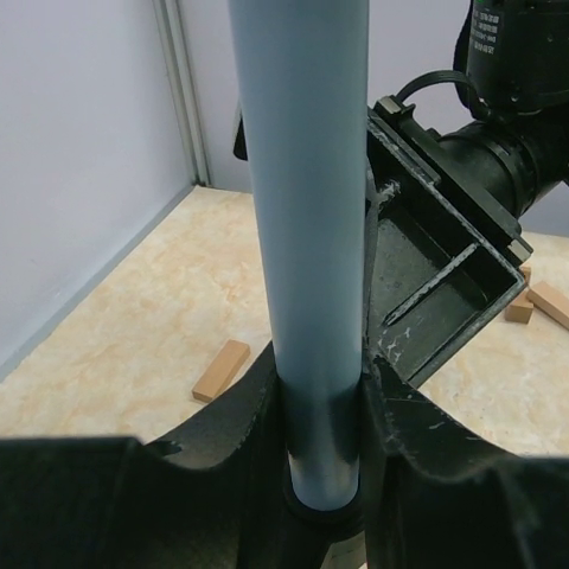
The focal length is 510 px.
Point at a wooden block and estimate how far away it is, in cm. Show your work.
Location: (212, 378)
Opposite edges: (200, 400), (242, 343)
Size in pixels = √((242 - 200)² + (400 - 343)²) = 71 px
Actual size ≈ 7.6 cm
Distance = focal length × actual size / size in pixels = 510 × 7.6 / 71 = 54.6 cm
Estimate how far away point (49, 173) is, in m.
0.594
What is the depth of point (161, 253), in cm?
70.5
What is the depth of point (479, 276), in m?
0.197
